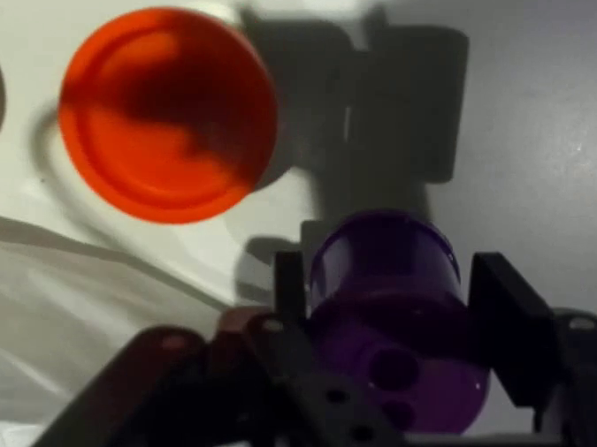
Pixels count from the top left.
When the surface at <125, 202> and the surface at <239, 8> are compared by distance to the camera, the closer is the surface at <125, 202>.
Relative to the camera, the purple container at <387, 319> sits at a depth of 5.9in.
Given the surface at <11, 290> and the surface at <133, 366>, the farther one from the lens is the surface at <11, 290>.
Seen from the camera, the surface at <363, 139> lies further off than the surface at <393, 433> by about 4.5in.
In camera coordinates, the surface at <176, 28> has a depth of 5.6in.
